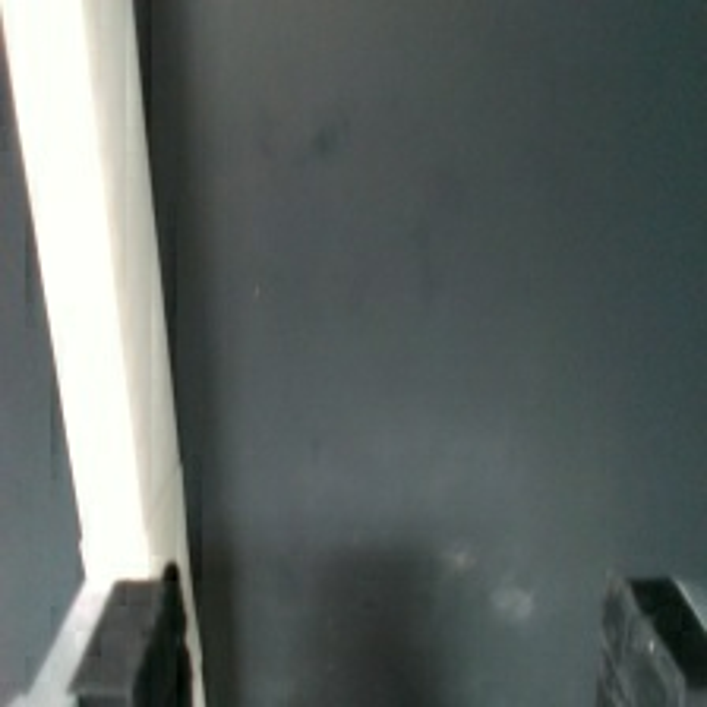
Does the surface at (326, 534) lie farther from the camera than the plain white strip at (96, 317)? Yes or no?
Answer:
Yes
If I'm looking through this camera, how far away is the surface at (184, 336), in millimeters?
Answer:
174 millimeters
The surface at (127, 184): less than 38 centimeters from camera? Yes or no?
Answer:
Yes
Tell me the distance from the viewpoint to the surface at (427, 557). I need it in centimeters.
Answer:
18.8 centimeters
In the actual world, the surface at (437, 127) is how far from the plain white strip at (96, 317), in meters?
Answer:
0.108 meters
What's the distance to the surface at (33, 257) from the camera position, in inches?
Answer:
6.7 inches
